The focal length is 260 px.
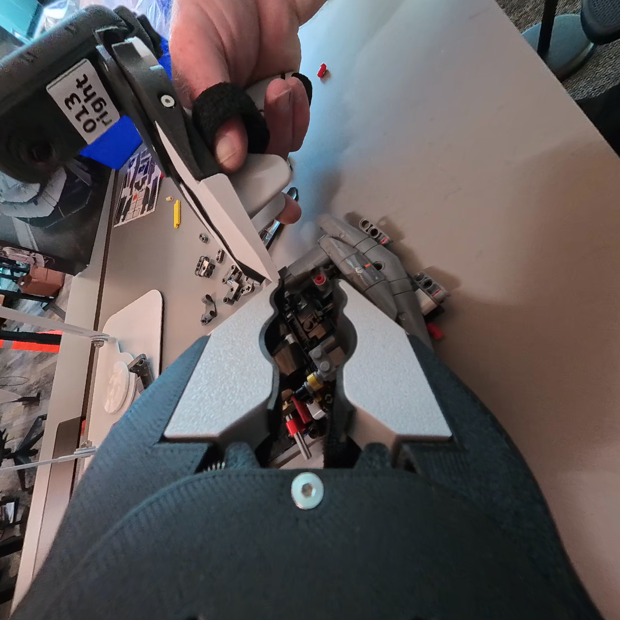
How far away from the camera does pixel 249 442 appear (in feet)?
0.230

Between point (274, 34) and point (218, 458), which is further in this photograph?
point (274, 34)

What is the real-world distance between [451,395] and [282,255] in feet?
0.604

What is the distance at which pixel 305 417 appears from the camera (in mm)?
145

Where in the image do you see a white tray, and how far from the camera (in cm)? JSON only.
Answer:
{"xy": [134, 335], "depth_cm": 34.2}

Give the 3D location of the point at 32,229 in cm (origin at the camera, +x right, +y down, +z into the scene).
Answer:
(-49.0, -14.2, 46.0)

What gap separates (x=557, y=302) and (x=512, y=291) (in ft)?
0.058

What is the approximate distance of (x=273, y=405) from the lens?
0.233 feet

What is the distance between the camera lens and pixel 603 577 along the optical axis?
3.85 inches

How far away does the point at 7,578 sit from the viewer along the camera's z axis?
2283 millimetres

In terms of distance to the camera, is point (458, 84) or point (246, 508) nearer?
point (246, 508)

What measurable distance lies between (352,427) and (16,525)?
4.052m

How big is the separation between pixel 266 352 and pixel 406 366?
4.5cm

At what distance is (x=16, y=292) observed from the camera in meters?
3.284

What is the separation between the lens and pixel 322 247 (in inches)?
6.08

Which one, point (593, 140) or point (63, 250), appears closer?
point (593, 140)

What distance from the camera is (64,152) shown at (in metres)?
0.163

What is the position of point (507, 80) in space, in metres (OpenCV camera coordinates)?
(0.118, -0.137, 0.155)
